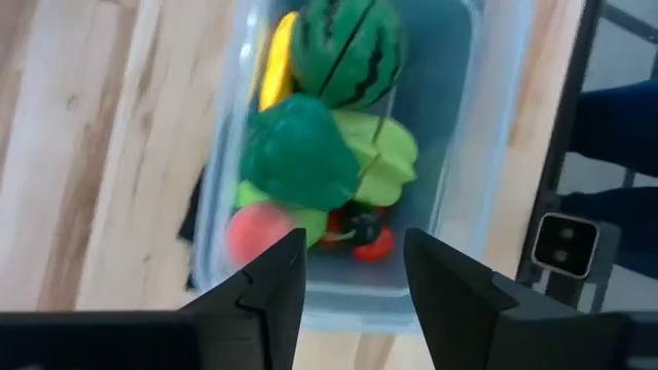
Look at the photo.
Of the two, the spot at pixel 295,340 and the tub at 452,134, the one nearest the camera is the spot at pixel 295,340.
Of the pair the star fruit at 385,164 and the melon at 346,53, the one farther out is the star fruit.
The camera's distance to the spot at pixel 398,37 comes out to 16 cm.
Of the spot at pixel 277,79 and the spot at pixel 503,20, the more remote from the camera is the spot at pixel 277,79.
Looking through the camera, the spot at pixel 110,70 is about 18 cm away.
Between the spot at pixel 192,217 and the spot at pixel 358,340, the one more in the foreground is the spot at pixel 192,217.
